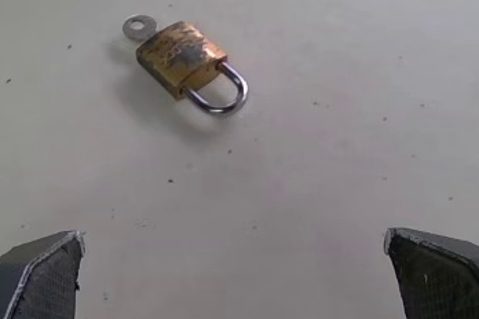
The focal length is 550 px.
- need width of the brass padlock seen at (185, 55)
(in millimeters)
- 21mm
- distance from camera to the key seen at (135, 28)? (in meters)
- 0.192m
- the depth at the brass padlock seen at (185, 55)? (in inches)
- 6.8in
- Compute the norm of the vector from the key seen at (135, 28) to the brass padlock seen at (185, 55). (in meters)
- 0.031m
